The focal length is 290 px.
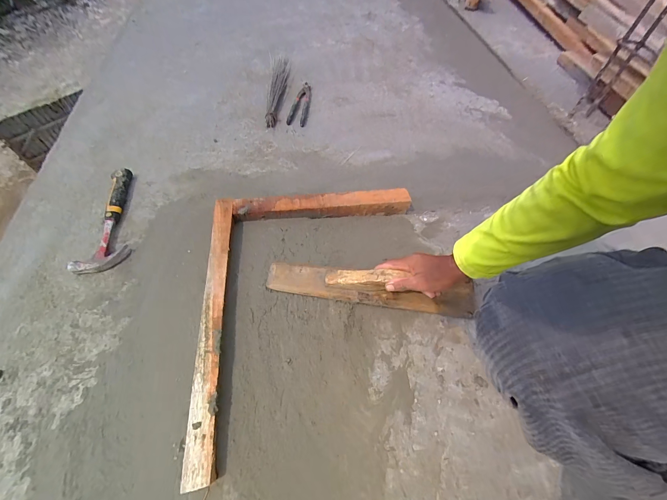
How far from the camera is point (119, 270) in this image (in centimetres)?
61.4

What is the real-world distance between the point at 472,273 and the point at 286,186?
0.487 m

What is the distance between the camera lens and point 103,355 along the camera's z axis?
0.521 meters

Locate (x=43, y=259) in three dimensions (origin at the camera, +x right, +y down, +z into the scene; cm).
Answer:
(-61.9, 2.0, 62.8)

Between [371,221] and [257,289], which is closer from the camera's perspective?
[257,289]

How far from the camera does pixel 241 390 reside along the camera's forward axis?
46.9 centimetres

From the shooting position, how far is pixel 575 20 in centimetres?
122.3

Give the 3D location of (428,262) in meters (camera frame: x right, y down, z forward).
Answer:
(0.161, 0.021, 0.499)

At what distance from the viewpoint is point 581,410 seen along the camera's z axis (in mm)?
178

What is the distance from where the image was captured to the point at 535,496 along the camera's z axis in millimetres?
421

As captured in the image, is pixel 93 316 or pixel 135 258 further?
pixel 135 258

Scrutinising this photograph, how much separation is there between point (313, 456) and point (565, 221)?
17.94 inches

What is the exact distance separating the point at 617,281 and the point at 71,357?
0.745m

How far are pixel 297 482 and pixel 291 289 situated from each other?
0.292 meters

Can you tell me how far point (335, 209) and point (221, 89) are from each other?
0.700m

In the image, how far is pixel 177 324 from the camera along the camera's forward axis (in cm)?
55.2

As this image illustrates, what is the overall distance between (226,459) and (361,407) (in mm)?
209

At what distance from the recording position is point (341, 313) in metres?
0.551

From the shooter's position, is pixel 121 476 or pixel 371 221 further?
pixel 371 221

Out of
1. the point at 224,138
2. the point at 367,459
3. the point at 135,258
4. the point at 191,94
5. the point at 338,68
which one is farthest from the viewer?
the point at 338,68

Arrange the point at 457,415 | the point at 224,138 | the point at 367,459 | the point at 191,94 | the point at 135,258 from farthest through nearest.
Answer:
1. the point at 191,94
2. the point at 224,138
3. the point at 135,258
4. the point at 457,415
5. the point at 367,459

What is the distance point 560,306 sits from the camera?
190 mm

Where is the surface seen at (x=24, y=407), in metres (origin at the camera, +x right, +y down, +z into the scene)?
(-0.494, 0.252, 0.470)
